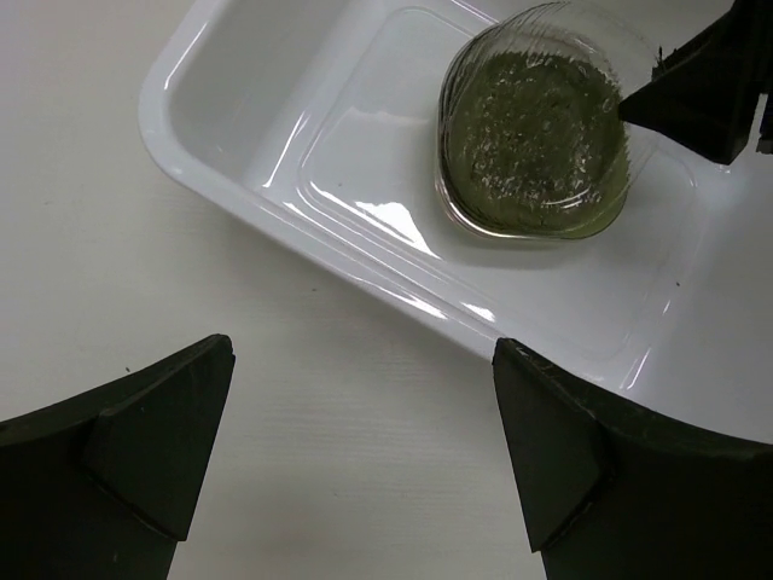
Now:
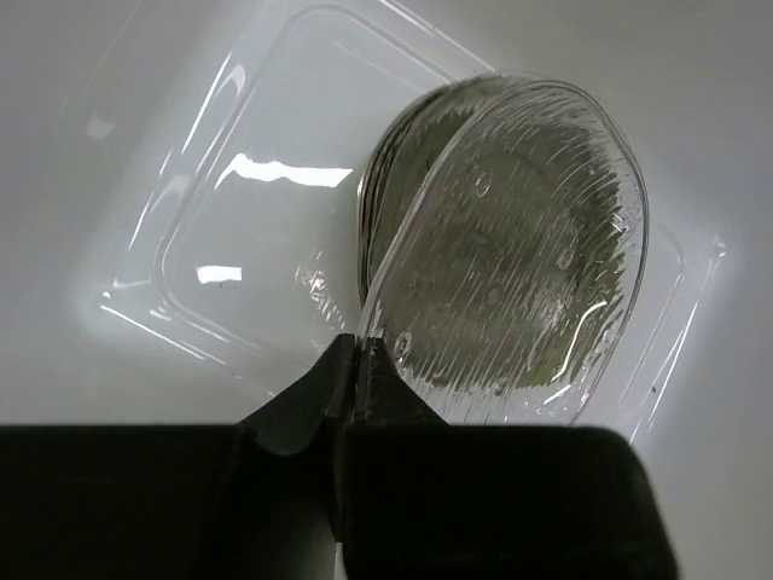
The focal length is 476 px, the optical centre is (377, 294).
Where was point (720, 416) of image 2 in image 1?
[744, 316]
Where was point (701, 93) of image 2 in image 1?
hidden
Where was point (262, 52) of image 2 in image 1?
[367, 42]
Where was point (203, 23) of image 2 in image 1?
[331, 25]
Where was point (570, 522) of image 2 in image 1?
on the gripper
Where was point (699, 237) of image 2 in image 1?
[706, 166]
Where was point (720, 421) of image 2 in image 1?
[745, 320]
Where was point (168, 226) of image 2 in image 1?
[304, 152]
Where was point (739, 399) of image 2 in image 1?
[761, 303]
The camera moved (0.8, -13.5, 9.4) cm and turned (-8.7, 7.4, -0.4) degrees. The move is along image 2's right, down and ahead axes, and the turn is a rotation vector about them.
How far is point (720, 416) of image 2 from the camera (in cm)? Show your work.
Same point in image 1: (744, 316)
Lens distortion: small
Corrected for the turn = (744, 316) rotated by (8.7, -7.4, 0.4) degrees = (656, 247)
Parallax in y = 247 - 416 = -169 px
Pixels from centre = 247 - 294 = -47 px
Depth = (focal length · move down - pixels from centre · move ahead) / parallax = (476 · (-13.5) - (-47) · 9.4) / (-169) = (-6426 - (-441.8)) / (-169) = -5984.2 / (-169) = 35.4 cm
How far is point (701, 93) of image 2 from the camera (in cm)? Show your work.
Same point in image 1: hidden, so can't triangulate
Estimated depth ≈ 33.0 cm
